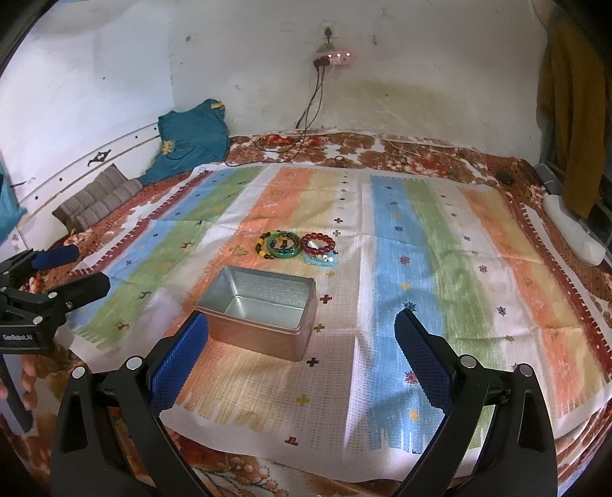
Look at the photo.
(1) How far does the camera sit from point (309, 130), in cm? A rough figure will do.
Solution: about 106 cm
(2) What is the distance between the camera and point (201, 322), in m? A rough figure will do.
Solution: about 0.10 m
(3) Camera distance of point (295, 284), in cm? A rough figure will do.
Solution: about 33 cm
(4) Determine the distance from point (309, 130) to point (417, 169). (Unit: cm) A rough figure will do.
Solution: about 56 cm
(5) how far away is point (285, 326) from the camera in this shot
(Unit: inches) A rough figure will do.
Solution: about 13 in
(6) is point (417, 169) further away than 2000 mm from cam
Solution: no
